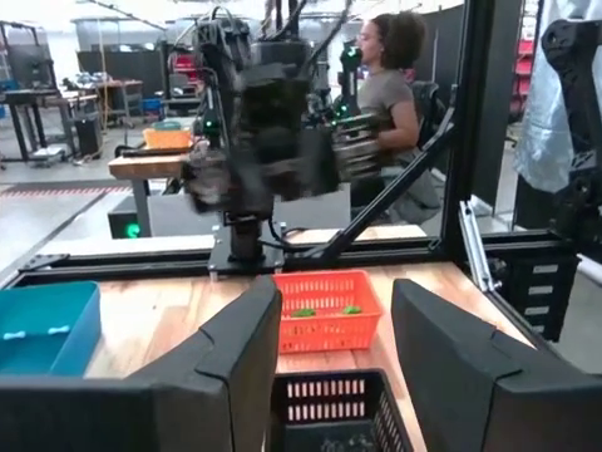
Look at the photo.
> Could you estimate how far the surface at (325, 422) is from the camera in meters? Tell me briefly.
Around 0.390 meters.
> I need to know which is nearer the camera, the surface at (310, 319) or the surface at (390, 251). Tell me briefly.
The surface at (310, 319), it seems.
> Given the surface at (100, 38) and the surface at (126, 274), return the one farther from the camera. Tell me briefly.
It would be the surface at (100, 38).
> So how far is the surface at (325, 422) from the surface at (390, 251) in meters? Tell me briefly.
I'd say 0.388 meters.
